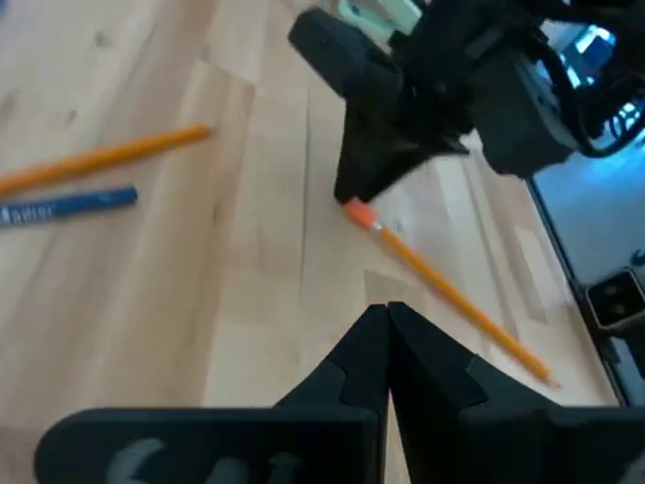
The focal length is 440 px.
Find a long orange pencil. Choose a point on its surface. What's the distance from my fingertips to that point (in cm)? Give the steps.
Where the fingertips would meet: at (384, 322), depth ≈ 11.0 cm
Long orange pencil: at (359, 213), depth ≈ 30.8 cm
Forward = object depth − fingertip depth = 30.8 − 11.0 = 19.8 cm
Right of the fingertips ≈ 0.0 cm
Down from the fingertips ≈ -4.2 cm
Total distance = √(forward² + right² + down²) = √(19.8² + 0.0² + (-4.2)²) = 20.2 cm
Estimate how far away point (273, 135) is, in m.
0.311
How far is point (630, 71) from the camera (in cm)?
18.6
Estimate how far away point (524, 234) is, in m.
0.424
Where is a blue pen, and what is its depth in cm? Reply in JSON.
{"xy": [34, 213], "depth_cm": 18.8}
